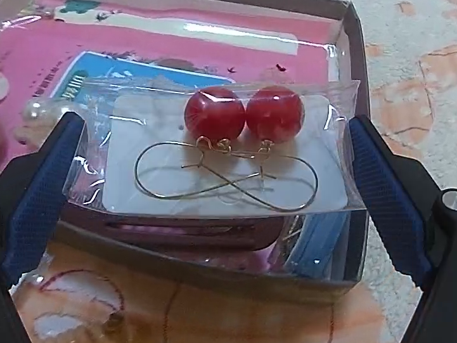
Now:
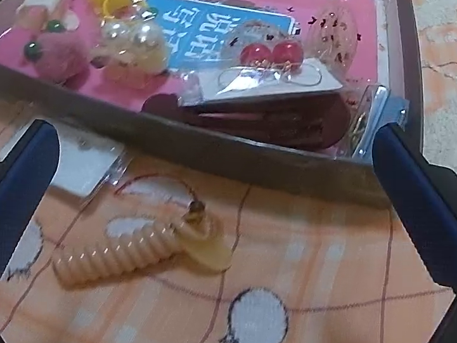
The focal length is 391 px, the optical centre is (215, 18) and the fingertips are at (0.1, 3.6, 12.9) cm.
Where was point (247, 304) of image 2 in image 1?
out of view
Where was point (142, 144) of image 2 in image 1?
[64, 240]
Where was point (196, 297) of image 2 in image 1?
out of view
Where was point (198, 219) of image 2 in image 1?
[118, 331]
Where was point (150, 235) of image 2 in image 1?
[70, 342]
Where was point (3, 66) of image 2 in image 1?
out of view
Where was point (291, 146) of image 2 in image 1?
[220, 249]
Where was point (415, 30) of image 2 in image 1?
[369, 92]
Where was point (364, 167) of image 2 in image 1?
[295, 282]
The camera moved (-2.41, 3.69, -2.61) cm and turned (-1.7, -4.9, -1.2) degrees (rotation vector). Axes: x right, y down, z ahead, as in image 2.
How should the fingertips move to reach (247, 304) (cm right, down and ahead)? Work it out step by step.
Match in image 1: out of view, so can't triangulate
Depth: about 13.1 cm
Right of the camera: about 1.3 cm
Down from the camera: about 12.0 cm
Offset = (right, down, depth) - fingertips = (1.3, 12.0, 13.1) - (0.1, 3.6, 12.9) = (1.2, 8.4, 0.2) cm
Between the fingers? no
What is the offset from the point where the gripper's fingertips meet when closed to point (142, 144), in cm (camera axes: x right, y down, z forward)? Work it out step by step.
Match in image 1: (64, 240)
Lens distortion: too large to triangulate
Depth: about 19.1 cm
Right of the camera: about -3.8 cm
Down from the camera: about 6.5 cm
Offset = (right, down, depth) - fingertips = (-3.8, 6.5, 19.1) - (0.1, 3.6, 12.9) = (-3.9, 2.9, 6.2) cm
Between the fingers? no
